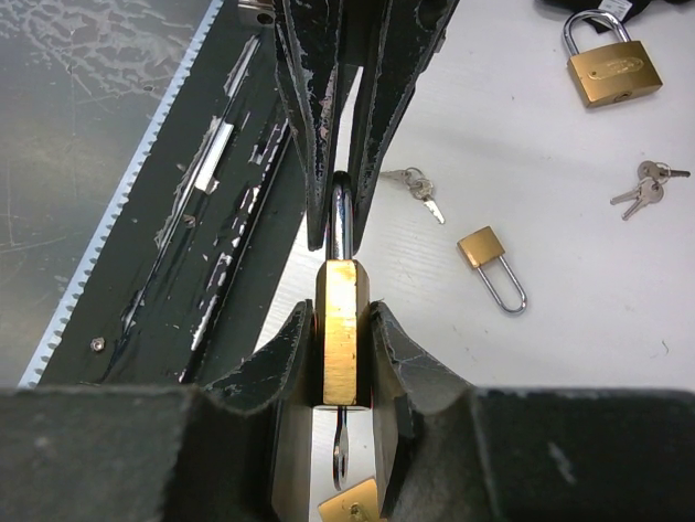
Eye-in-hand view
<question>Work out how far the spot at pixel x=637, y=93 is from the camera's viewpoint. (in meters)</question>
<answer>around 0.377m</answer>
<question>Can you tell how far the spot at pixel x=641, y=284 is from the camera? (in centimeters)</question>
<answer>around 34.1cm</answer>
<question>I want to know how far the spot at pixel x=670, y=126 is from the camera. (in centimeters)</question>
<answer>around 37.7cm</answer>
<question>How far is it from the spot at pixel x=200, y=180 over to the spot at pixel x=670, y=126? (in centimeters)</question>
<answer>around 42.2cm</answer>
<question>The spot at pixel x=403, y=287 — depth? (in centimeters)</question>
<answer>around 35.2cm</answer>
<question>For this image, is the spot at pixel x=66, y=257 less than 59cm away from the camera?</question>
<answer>yep</answer>
